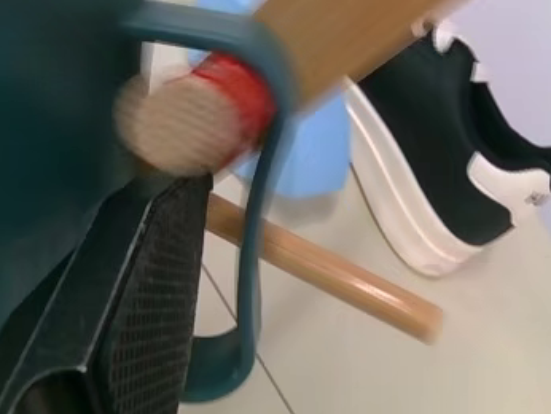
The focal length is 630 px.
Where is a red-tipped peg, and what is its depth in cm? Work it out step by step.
Pixel: (206, 110)
Edges: (125, 140), (271, 95)
Size in pixels = √((271 − 125)² + (140 − 95)²) = 153 px
True size ≈ 2.2 cm
Depth = focal length × true size / size in pixels = 630 × 2.2 / 153 = 9.1 cm
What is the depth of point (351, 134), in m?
0.39
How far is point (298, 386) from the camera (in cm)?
28.4
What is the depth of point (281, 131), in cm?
10.5
